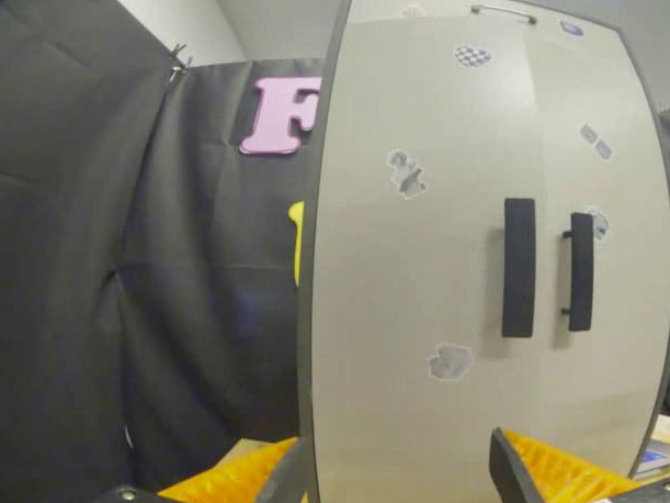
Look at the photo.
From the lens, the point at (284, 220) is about 1024 mm away.
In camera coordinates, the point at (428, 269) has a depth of 373 mm.
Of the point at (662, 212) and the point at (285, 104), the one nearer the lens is the point at (662, 212).
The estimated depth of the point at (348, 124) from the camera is 432 mm.
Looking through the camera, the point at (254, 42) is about 2541 mm away.
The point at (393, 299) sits 380 mm from the camera.
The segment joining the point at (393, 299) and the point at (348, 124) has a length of 259 mm.
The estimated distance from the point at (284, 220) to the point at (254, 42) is 2580 mm.
